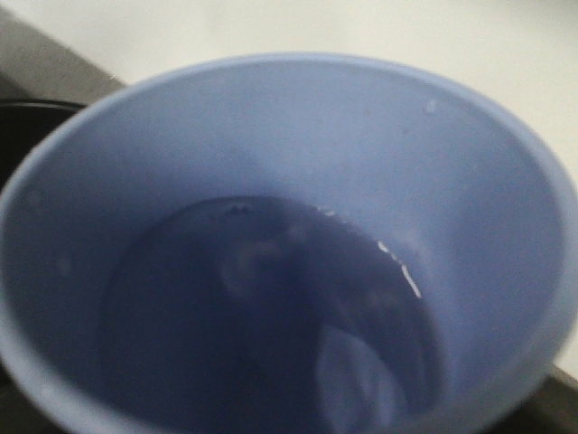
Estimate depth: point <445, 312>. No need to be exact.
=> approximately 14 cm
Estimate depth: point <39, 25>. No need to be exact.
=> approximately 59 cm
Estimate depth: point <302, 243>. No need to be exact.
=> approximately 16 cm
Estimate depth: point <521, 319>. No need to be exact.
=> approximately 12 cm
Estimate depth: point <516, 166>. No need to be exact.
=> approximately 14 cm
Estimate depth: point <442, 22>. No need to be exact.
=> approximately 32 cm
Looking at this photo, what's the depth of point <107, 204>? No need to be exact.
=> approximately 13 cm
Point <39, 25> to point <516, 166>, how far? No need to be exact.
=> approximately 65 cm
